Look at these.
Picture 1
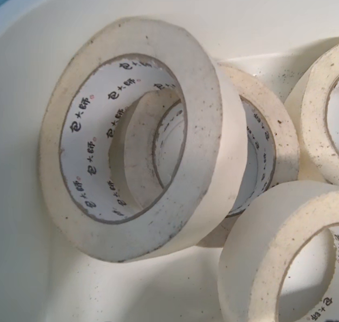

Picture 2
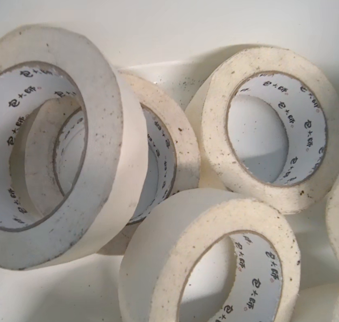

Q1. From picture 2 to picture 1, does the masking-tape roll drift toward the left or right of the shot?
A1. right

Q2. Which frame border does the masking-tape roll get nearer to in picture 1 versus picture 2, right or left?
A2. right

